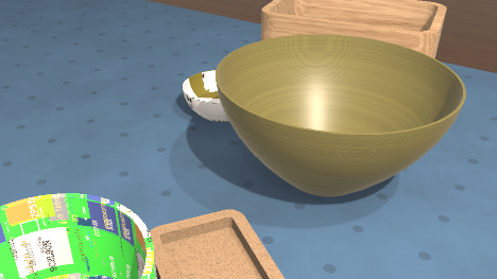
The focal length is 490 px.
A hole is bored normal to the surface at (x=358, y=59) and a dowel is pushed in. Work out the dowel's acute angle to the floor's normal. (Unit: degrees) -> 71
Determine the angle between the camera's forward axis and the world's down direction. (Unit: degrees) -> 59
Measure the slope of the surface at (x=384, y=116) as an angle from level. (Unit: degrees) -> 52
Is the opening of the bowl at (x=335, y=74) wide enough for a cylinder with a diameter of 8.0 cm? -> Yes
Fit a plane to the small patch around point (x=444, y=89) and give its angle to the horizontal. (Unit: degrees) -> 74
